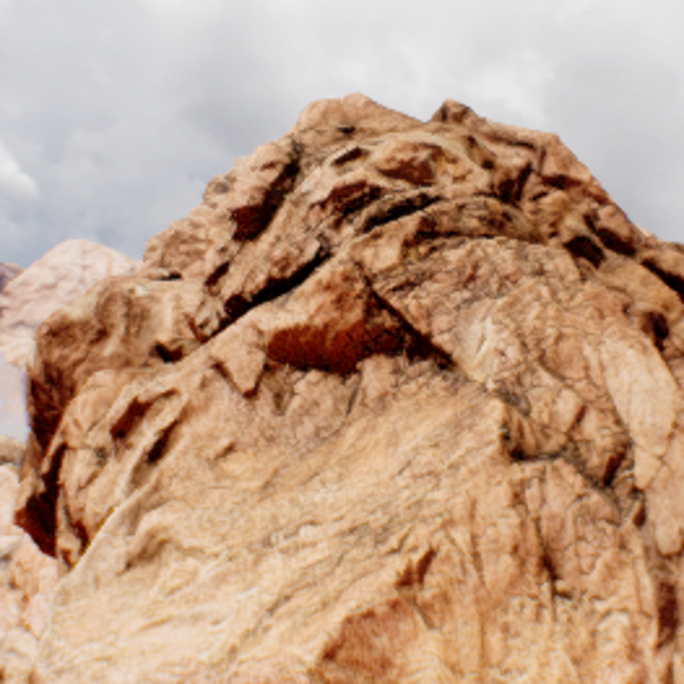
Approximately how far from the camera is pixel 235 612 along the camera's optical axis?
23.5m

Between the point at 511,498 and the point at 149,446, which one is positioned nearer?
the point at 511,498

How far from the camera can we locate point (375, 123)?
35.6 meters

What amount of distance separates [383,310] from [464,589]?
31.1 feet

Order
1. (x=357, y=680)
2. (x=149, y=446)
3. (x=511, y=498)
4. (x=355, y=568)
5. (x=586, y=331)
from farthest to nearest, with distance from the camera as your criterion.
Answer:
(x=586, y=331), (x=149, y=446), (x=511, y=498), (x=355, y=568), (x=357, y=680)

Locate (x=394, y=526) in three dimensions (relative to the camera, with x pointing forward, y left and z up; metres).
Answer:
(24.51, -1.52, -5.03)

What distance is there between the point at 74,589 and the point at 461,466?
37.8 feet

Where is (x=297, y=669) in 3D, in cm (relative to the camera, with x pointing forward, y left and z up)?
(2155, 100, -768)

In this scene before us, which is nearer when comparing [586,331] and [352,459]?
[352,459]

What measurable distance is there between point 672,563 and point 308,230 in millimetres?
16439

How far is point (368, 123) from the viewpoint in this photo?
35792mm

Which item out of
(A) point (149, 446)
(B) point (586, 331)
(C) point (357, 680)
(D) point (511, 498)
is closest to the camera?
(C) point (357, 680)

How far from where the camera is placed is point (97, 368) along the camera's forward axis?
145 feet

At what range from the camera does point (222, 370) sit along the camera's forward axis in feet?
94.6

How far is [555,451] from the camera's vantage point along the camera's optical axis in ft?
88.4

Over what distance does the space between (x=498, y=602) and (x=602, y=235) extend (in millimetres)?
18697

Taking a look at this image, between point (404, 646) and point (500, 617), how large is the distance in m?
2.85

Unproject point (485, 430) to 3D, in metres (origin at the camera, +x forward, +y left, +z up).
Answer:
(26.17, -4.45, -2.58)

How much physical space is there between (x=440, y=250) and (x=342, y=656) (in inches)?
548

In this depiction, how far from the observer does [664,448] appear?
28.9 meters

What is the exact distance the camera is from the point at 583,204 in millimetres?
36249

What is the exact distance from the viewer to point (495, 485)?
83.1 feet
